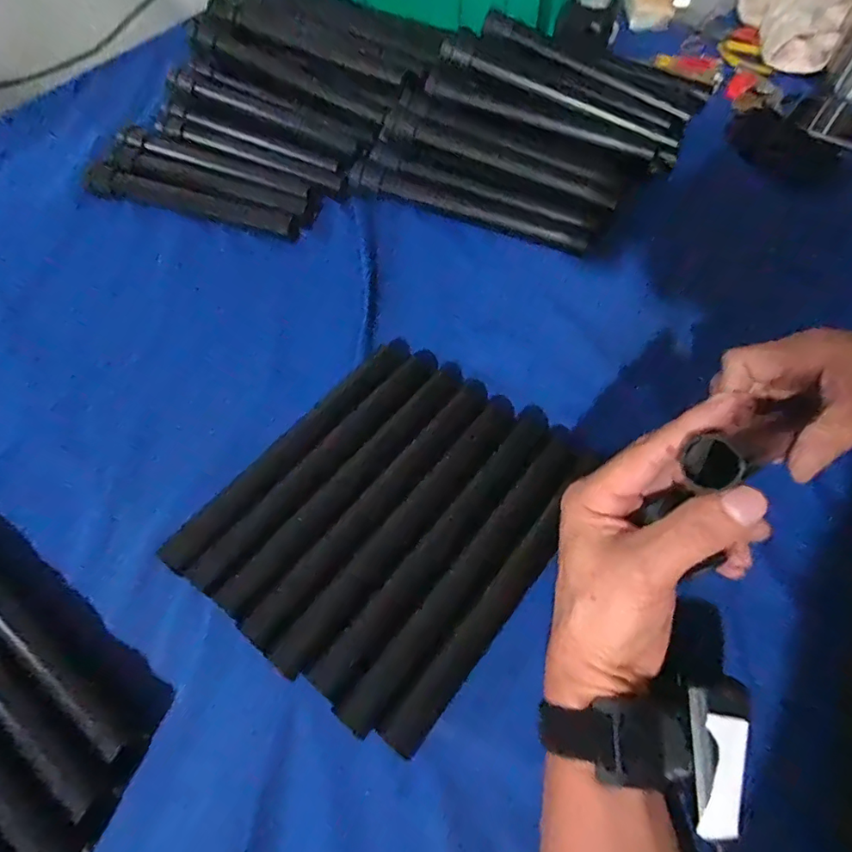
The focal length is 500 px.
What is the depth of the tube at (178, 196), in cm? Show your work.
Edges: (85, 174), (294, 234)
Real size ≈ 22.5 cm
Size in pixels = √((294 - 85)² + (234 - 174)²) = 217 px
Depth = focal length · real size / size in pixels = 500 · 22.5 / 217 = 51.8 cm
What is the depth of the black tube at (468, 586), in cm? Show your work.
Edges: (570, 439), (349, 727)
Real size ≈ 24.0 cm
Size in pixels = √((570 - 349)² + (727 - 439)²) = 363 px
Depth = focal length · real size / size in pixels = 500 · 24.0 / 363 = 33.1 cm
